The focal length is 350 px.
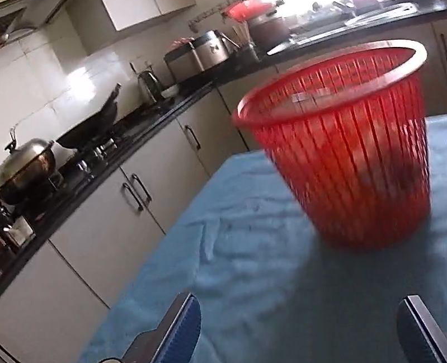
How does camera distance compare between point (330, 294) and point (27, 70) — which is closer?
point (330, 294)

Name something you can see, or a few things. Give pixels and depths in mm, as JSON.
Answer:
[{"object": "blue-clothed counter", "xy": [303, 280], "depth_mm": 355}, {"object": "red basket", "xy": [342, 146], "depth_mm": 269}]

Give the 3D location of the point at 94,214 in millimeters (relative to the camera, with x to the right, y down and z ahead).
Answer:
(-450, 106, 1128)

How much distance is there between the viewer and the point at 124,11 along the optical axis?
5.311ft

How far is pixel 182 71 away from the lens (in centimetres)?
175.8

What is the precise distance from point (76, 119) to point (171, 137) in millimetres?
614

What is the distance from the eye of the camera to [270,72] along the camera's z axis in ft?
5.143

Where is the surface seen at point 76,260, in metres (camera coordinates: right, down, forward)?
(-0.495, 0.240, 1.038)

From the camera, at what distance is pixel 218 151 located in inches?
66.79

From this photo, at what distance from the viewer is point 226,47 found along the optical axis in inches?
68.83

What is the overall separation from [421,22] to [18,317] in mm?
1732

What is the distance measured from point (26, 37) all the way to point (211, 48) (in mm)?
994

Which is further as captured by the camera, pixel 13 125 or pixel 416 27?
pixel 13 125

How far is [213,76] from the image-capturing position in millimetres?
1771

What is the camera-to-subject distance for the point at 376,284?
299mm

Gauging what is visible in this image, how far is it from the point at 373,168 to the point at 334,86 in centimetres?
17.1

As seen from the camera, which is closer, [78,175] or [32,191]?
[32,191]

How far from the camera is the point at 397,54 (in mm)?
327
